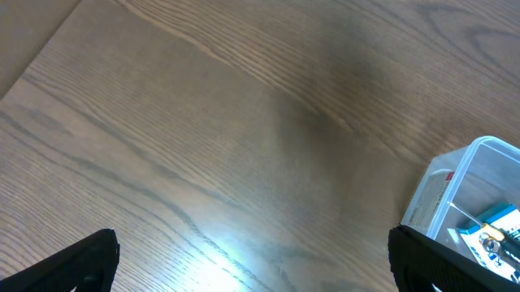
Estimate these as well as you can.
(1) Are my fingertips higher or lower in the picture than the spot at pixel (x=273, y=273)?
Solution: Higher.
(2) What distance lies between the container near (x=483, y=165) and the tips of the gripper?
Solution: 17.5 inches.
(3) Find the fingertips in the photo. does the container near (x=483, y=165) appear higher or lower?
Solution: Higher.
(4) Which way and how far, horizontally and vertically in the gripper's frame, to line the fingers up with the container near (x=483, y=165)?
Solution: 13.0 inches right, then 4.9 inches down.
